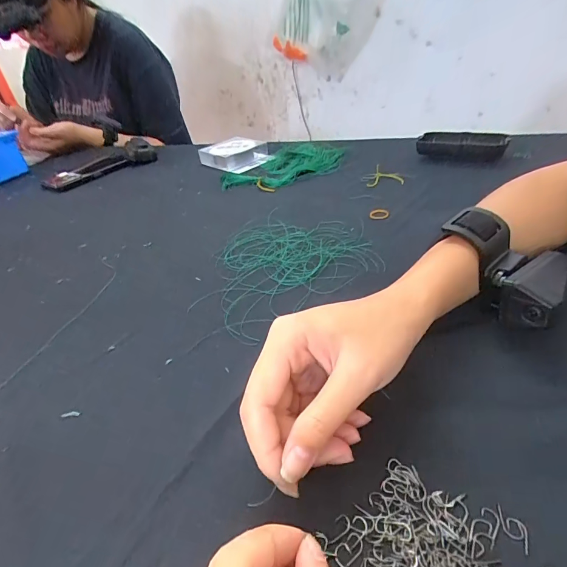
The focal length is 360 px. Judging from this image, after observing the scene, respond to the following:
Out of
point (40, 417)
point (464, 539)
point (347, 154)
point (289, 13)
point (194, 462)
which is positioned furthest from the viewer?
point (289, 13)

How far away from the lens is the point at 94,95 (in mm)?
921

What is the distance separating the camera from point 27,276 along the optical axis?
15.29 inches

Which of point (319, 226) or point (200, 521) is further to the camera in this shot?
point (319, 226)

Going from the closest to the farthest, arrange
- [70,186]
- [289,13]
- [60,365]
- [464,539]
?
1. [464,539]
2. [60,365]
3. [70,186]
4. [289,13]

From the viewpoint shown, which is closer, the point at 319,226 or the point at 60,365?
the point at 60,365

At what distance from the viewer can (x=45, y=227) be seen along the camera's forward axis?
0.489m

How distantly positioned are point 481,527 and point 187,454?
0.149 m

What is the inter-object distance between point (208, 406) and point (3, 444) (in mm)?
127

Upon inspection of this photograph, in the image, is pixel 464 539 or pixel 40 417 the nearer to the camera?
pixel 464 539

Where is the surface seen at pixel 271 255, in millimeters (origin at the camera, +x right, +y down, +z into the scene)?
(-12, -28, 359)

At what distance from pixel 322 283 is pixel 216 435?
0.495 ft

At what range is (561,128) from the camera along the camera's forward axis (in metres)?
1.205

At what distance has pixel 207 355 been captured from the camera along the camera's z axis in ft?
0.870

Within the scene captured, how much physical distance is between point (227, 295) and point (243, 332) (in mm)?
50

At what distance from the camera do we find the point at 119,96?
2.964 ft

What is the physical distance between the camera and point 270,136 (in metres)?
1.345

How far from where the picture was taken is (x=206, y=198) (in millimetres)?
504

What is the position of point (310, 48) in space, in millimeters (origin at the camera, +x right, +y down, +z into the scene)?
(72, -625, 960)

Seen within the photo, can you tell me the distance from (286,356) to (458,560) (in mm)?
109

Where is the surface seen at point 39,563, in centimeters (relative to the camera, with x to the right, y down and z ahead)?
(-11.5, 13.2, 17.0)

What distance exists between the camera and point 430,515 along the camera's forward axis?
163 millimetres
